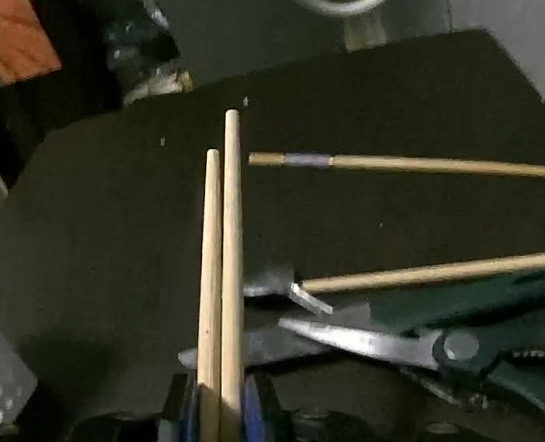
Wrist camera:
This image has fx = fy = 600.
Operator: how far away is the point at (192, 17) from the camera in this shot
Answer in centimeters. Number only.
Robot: 118.0
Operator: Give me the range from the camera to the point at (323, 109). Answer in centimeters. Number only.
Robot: 48.6
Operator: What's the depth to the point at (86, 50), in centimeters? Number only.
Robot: 168.0
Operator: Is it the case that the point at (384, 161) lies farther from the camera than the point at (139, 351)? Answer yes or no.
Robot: Yes.
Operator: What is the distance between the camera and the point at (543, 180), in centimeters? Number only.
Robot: 33.5
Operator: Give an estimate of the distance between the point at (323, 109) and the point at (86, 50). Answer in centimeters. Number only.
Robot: 139.9
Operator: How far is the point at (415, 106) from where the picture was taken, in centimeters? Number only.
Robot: 44.8
